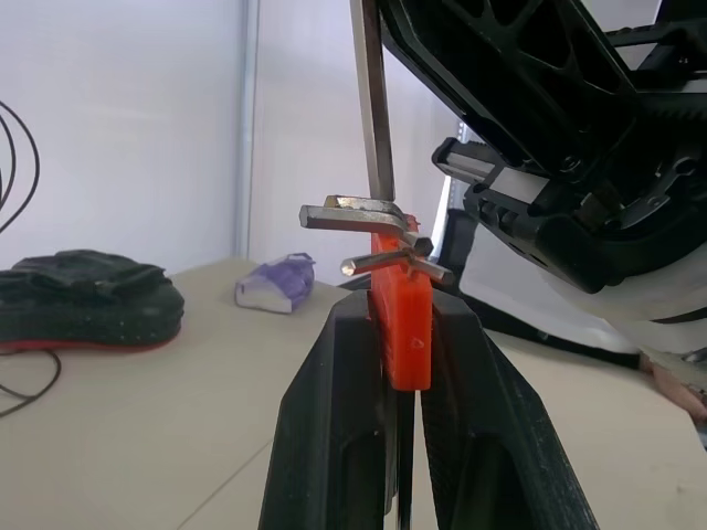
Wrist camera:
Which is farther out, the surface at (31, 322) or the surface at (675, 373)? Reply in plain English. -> Of the surface at (31, 322) and the surface at (675, 373), the one farther from the camera is the surface at (31, 322).
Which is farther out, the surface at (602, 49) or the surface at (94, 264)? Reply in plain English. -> Of the surface at (602, 49) and the surface at (94, 264), the one farther from the camera is the surface at (94, 264).
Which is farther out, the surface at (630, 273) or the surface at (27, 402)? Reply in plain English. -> Of the surface at (630, 273) and the surface at (27, 402), the one farther from the camera is the surface at (27, 402).
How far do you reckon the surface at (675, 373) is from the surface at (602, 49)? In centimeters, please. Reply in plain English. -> Straight-line distance, the surface at (675, 373) to the surface at (602, 49): 12.2 centimeters.
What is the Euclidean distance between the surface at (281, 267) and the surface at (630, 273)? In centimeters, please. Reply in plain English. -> The actual distance between the surface at (281, 267) and the surface at (630, 273) is close to 62.6 centimeters.
